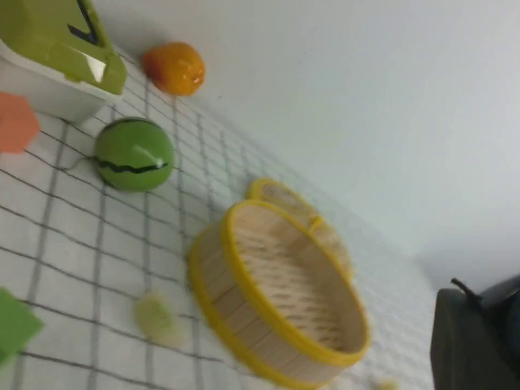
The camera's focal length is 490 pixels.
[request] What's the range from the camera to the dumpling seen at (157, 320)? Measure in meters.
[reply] In this image, the depth of the dumpling seen at (157, 320) is roughly 0.425 meters.
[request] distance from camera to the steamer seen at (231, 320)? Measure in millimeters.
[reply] In camera coordinates, the steamer seen at (231, 320) has a depth of 469 millimeters.
